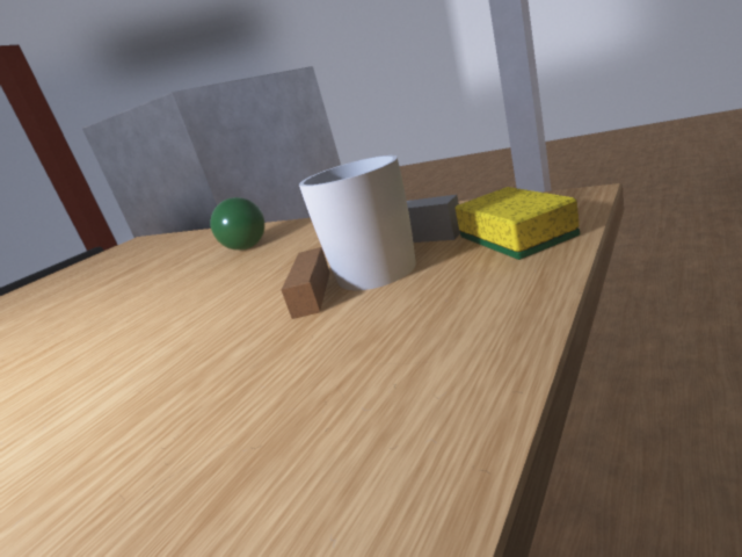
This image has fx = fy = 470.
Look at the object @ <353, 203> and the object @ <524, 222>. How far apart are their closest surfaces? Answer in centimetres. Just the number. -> 4.9
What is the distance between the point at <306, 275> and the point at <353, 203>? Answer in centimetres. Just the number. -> 6.7
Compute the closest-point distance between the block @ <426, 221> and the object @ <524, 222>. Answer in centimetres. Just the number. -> 0.4
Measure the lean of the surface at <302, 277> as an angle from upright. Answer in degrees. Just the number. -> 89
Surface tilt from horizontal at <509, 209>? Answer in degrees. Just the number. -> 0
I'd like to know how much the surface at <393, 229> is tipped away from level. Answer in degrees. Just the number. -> 86
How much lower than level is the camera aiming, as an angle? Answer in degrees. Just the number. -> 21
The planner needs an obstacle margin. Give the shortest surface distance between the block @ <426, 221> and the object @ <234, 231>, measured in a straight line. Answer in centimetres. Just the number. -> 20.4
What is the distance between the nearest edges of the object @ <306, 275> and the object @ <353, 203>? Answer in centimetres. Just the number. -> 0.7
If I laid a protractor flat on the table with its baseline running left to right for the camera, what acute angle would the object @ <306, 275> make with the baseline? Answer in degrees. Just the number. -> 89
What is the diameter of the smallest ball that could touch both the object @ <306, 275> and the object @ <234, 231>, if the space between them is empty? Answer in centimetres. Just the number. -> 16.6
